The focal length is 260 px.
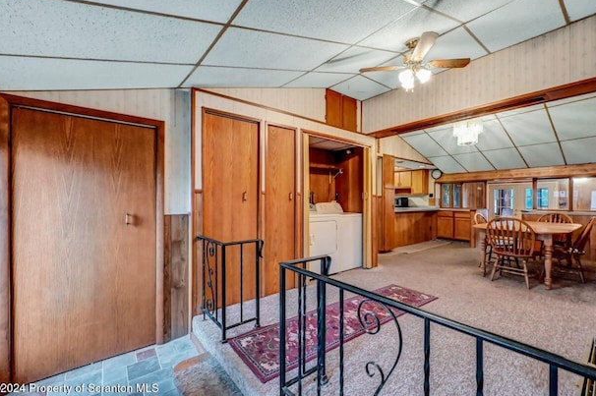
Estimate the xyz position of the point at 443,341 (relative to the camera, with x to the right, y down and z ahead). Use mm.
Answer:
(1096, 1083, 1969)

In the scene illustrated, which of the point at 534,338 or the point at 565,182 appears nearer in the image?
the point at 534,338

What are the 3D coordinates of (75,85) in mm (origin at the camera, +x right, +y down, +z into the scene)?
(-1604, -808, 1937)

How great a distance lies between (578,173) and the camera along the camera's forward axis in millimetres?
4832

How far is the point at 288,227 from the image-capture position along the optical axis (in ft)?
10.5

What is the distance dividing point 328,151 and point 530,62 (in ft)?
9.16

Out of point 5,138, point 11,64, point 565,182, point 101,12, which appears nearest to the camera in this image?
point 101,12

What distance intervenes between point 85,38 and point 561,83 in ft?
11.2

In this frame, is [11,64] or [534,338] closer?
[11,64]

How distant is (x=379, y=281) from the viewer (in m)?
3.51

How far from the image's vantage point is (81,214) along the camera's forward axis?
2088mm

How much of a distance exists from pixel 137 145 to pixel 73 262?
3.39 feet

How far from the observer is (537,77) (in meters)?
2.33

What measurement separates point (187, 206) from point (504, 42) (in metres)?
3.30

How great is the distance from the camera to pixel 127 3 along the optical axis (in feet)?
3.74

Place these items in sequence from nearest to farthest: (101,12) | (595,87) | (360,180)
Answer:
(101,12) → (595,87) → (360,180)

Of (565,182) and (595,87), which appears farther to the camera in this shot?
(565,182)

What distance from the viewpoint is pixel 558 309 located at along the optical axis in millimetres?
2547

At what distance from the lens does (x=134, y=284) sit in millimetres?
2294

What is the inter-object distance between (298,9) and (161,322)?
2.63 m

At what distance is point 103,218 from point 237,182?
3.80 feet

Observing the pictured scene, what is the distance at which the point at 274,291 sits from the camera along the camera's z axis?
3.04 meters

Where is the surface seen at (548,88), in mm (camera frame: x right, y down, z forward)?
(2191, -956, 2257)
